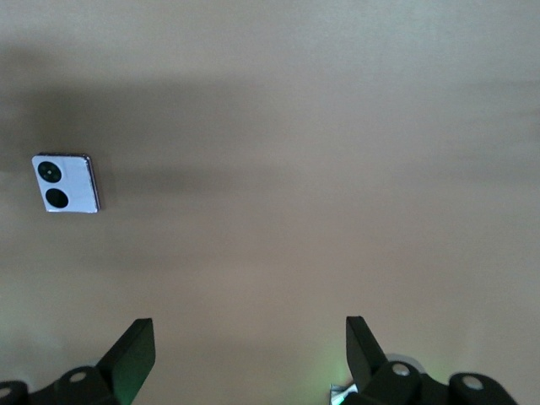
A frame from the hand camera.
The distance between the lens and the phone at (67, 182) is 45.1cm.
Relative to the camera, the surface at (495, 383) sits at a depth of 9.6cm.
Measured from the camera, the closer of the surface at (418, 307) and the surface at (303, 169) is the surface at (303, 169).
